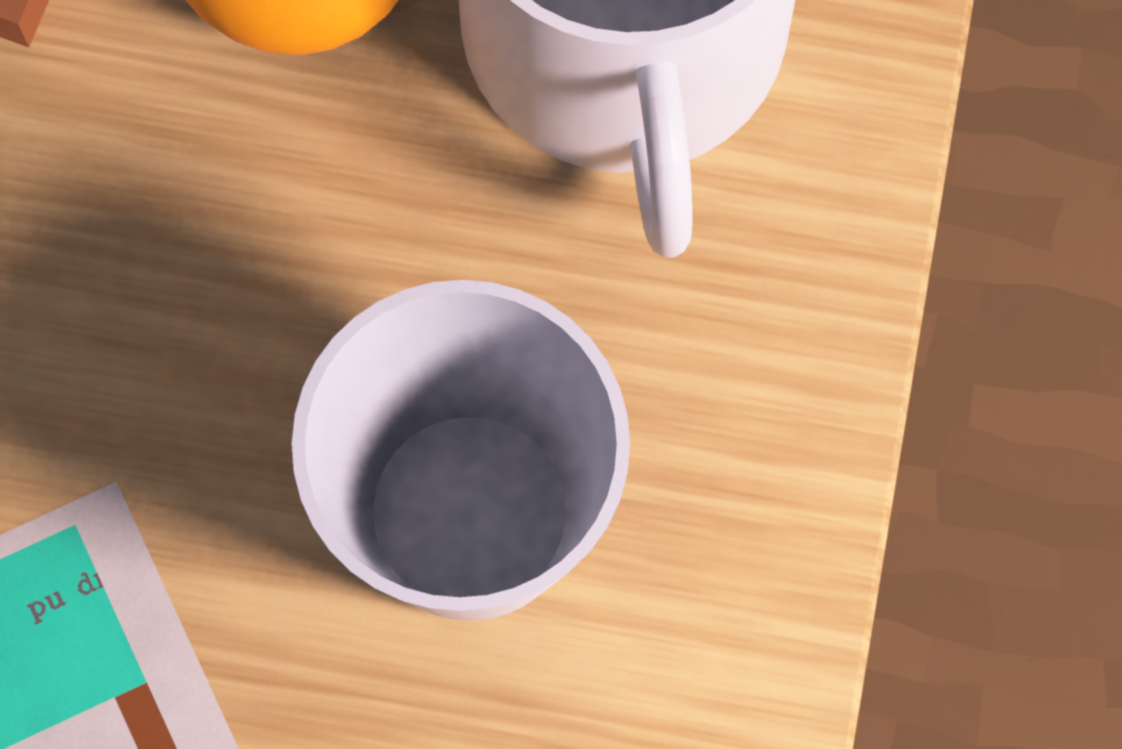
Q: Please tell me whether the surface at (x=1057, y=468) or the cup at (x=461, y=447) is farther from the camera. Answer in a sentence.
A: Of the pair the surface at (x=1057, y=468) and the cup at (x=461, y=447), the one farther out is the surface at (x=1057, y=468).
Q: How far off is the mug at (x=627, y=82) from whoever took this picture? Answer in a sentence.
A: The mug at (x=627, y=82) lies at roughly 871 millimeters from the camera.
Q: Estimate the distance that separates the cup at (x=461, y=447) and the surface at (x=590, y=542). Answer in a sentence.
A: The straight-line distance between the cup at (x=461, y=447) and the surface at (x=590, y=542) is 96 millimeters.
Q: Tell me how far it is between the surface at (x=448, y=510) and the surface at (x=114, y=648). Answer in a sentence.
A: Measured point to point, the surface at (x=448, y=510) and the surface at (x=114, y=648) are 91 millimeters apart.
Q: Please report the distance between the lens and the surface at (x=254, y=512). Answer in a sentence.
A: In camera coordinates, the surface at (x=254, y=512) has a depth of 925 millimeters.
Q: Along the viewing direction, how far away is the surface at (x=708, y=204)? Answer in a sentence.
A: The surface at (x=708, y=204) has a depth from the camera of 944 millimeters.
Q: How far back from the lens is the surface at (x=114, y=648)? Answer in a sentence.
A: The estimated depth of the surface at (x=114, y=648) from the camera is 917 millimeters.
Q: Tell me the distance from the viewpoint to the surface at (x=448, y=510). Answer in a sentence.
A: The distance from the camera to the surface at (x=448, y=510) is 921 millimeters.
